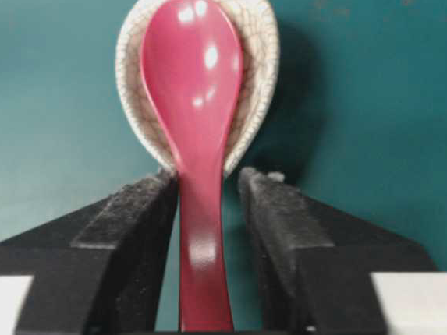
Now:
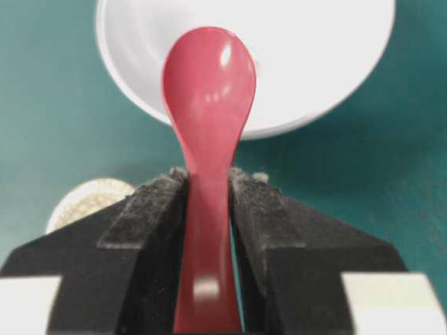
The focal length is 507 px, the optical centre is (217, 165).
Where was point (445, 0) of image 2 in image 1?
out of view
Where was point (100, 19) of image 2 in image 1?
out of view
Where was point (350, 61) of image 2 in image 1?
out of view
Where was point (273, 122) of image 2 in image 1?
out of view
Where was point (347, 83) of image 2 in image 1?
out of view
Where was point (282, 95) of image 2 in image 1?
out of view
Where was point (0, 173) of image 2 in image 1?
[66, 9]
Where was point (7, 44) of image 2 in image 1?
out of view
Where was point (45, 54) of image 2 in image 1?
out of view
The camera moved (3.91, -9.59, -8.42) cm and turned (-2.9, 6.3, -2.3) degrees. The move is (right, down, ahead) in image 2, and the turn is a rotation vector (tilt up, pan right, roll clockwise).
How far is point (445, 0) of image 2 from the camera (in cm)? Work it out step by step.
Same point in image 1: out of view, so can't triangulate
Depth ~ 32.8 cm
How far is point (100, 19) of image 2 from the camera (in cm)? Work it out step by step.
Same point in image 1: out of view, so can't triangulate
Depth ~ 27.1 cm
